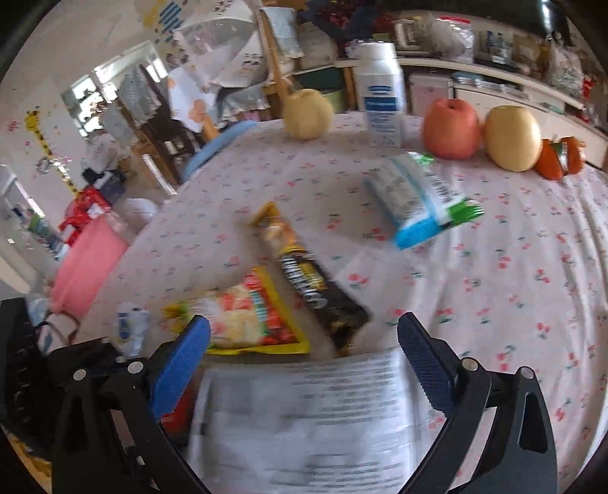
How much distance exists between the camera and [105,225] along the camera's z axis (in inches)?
12.00

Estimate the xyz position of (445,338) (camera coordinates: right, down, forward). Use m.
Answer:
(0.087, 0.054, 0.120)

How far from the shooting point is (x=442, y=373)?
6.3 centimetres

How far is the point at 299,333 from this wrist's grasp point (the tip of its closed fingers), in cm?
2.3

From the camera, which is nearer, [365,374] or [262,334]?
[365,374]

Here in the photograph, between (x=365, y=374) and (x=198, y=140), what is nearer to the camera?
(x=365, y=374)

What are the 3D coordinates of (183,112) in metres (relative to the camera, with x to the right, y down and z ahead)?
(-0.687, -0.783, 1.012)

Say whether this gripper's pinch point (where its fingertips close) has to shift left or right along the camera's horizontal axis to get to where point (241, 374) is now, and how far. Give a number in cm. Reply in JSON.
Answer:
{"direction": "left", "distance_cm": 3.9}

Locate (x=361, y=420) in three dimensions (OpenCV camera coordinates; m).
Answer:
(0.029, 0.087, 0.095)

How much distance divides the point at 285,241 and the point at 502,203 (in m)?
0.211

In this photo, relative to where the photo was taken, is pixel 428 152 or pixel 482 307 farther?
pixel 428 152

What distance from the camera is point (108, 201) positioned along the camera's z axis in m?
2.170

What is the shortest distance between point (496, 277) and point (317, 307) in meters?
0.133

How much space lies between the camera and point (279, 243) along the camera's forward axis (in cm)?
19.3

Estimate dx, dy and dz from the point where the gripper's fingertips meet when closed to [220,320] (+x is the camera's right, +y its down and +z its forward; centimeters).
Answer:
(-5.4, 0.7, 0.6)

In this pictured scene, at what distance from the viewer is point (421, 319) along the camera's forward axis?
0.132 metres

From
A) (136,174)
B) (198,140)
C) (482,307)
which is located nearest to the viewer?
(482,307)

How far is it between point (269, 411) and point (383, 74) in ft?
1.016

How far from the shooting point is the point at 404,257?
164 millimetres

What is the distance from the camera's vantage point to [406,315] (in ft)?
0.332

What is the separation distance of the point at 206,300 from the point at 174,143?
1631 millimetres

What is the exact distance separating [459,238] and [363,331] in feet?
0.351

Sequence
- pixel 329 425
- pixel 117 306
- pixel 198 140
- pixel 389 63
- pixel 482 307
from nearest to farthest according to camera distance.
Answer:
pixel 329 425 → pixel 482 307 → pixel 389 63 → pixel 117 306 → pixel 198 140

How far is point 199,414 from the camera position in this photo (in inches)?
4.30

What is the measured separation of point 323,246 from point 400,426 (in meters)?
0.146

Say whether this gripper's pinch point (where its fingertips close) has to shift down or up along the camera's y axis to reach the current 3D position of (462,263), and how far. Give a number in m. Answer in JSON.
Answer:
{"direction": "up", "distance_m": 0.028}

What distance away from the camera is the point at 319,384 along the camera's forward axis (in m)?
0.110
